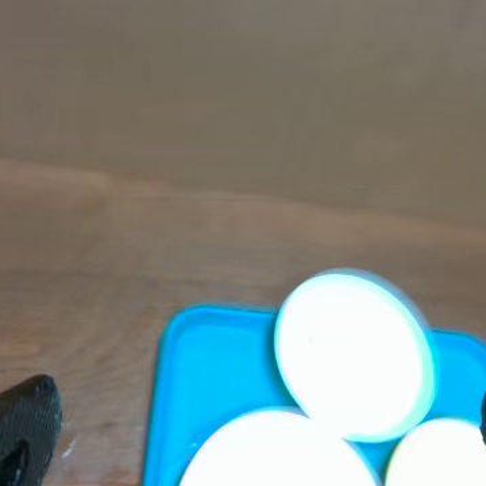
The tray seen at (211, 365) sits 37.0 centimetres from the gripper's fingertips.
Centering the tool tip on the pale blue plate seen at (355, 354) calls for a sideways translation of 9.3 centimetres to the right.
